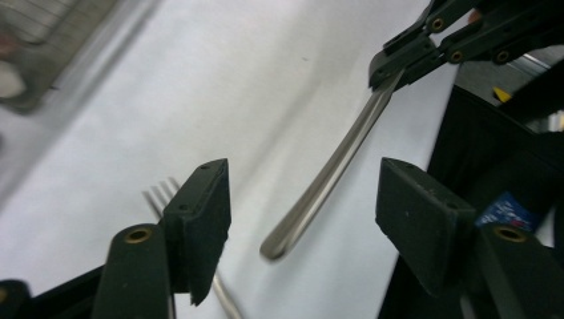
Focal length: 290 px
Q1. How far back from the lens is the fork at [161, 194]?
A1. 187 millimetres.

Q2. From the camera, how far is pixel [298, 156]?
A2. 210 millimetres.

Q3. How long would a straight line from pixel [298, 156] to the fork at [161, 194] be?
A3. 97 millimetres.

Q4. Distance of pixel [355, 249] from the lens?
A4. 203 millimetres.

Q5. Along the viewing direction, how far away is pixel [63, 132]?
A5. 184 millimetres.

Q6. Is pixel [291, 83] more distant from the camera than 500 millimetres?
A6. Nope.

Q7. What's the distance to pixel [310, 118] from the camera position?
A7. 219 millimetres.

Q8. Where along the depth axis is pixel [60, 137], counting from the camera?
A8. 183 millimetres.

